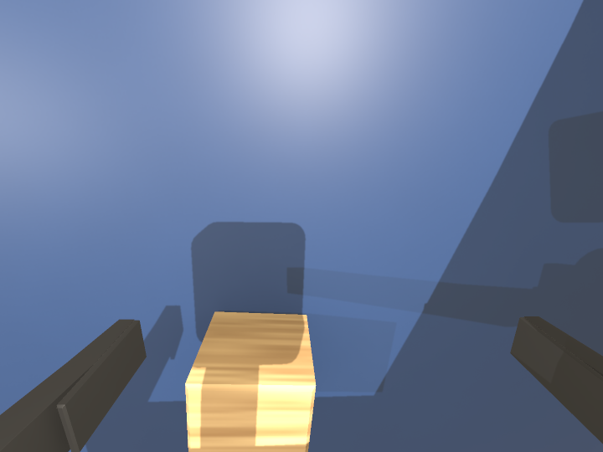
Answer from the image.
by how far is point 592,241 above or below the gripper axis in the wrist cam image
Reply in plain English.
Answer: That's 0.9 centimeters up, gripper frame.
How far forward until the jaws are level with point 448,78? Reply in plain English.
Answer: Something like 4.9 centimeters.
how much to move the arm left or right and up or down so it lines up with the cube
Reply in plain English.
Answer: The offset is 2.4 centimeters left and 2.2 centimeters down.
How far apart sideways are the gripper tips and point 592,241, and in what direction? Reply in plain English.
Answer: About 12.7 centimeters right, I think.
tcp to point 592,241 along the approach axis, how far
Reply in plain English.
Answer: Something like 5.2 centimeters.
